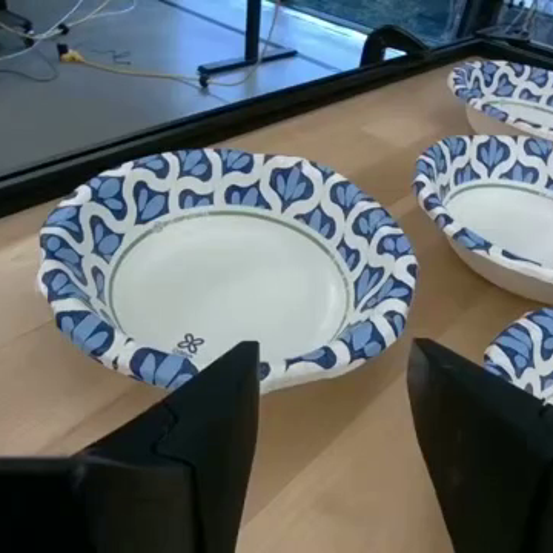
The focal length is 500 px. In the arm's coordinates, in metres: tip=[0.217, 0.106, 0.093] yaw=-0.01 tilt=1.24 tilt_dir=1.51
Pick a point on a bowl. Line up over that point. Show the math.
Bowl: pixel (217, 248)
Where the gripper would land: below the image
Error right in the image ≈ -0.039 m
Error up in the image ≈ 0.164 m
Image right, in the arm's axes = (cos(yaw), sin(yaw)) = (cos(-0.01), sin(-0.01)) = (1.000, -0.010)
Image up, in the arm's axes = (-sin(yaw), cos(yaw)) = (0.010, 1.000)
Move = error right × image right + error up × image up = -0.039 × (1.000, -0.010) + 0.164 × (0.010, 1.000) = (-0.037, 0.164) m
Target = tip + move = (0.217, 0.106) + (-0.037, 0.164) = (0.180, 0.270) m
Distance to move = √((-0.037)² + 0.164²) = 0.168 m
Already lined up (within 0.02 m)? 0.168 ≥ 0.02, so no
